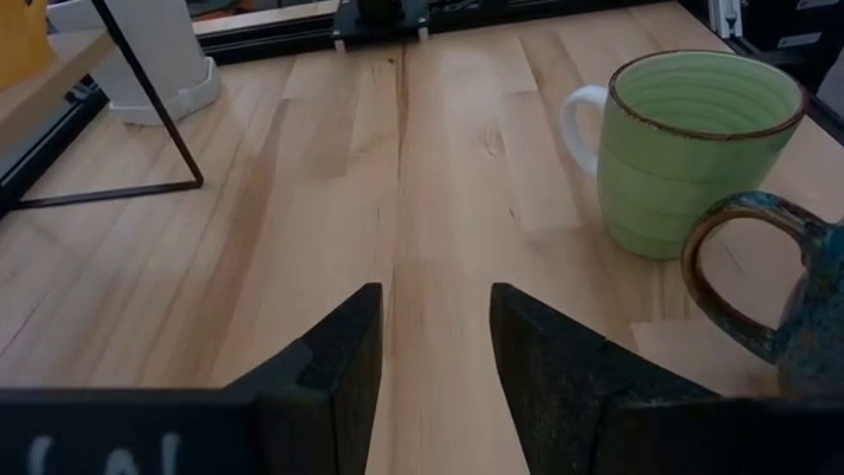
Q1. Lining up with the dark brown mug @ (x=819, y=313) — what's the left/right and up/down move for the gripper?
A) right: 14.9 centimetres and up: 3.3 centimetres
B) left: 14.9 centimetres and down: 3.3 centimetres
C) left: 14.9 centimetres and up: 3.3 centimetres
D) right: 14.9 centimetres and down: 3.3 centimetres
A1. D) right: 14.9 centimetres and down: 3.3 centimetres

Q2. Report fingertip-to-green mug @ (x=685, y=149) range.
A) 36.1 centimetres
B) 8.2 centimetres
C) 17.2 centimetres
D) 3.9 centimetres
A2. C) 17.2 centimetres

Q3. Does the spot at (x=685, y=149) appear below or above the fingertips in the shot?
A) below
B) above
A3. B) above

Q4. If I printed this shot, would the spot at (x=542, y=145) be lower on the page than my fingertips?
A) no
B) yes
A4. A) no

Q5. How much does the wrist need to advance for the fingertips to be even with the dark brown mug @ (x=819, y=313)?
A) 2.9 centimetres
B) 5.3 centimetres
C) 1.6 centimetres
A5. B) 5.3 centimetres

